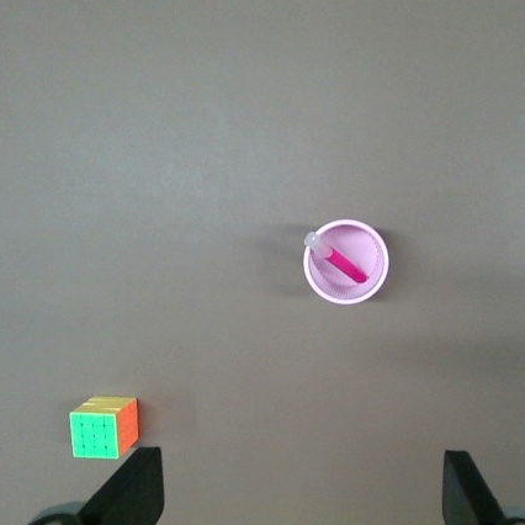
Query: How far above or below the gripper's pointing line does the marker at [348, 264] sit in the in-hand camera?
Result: Around 6.7 centimeters up, I think.
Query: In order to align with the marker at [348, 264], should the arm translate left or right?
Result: Right, judging by the image.
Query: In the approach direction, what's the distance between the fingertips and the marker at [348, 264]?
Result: 39.4 centimeters more.
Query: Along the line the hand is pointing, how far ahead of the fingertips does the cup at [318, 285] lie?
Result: 36.8 centimeters from the fingertips.
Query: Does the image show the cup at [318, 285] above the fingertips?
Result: Yes.
